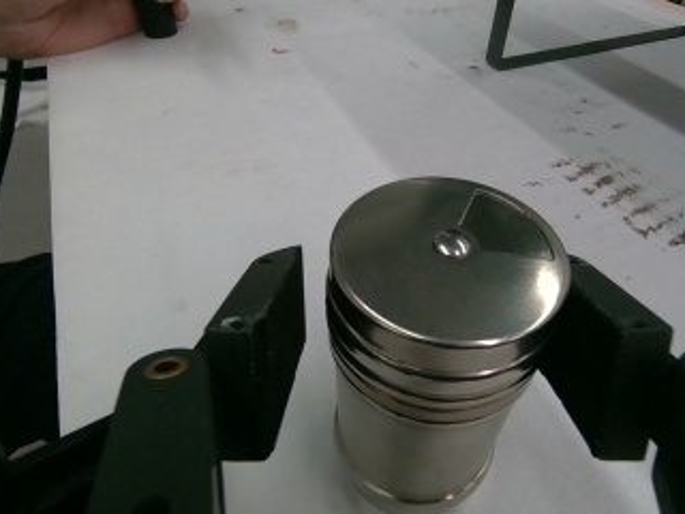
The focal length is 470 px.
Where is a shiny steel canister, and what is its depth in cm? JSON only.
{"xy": [446, 288], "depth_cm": 7.2}
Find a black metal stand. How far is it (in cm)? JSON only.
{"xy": [504, 63], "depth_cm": 31.3}
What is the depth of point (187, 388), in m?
0.061
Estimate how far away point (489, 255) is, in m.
0.077
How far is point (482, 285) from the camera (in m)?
0.073
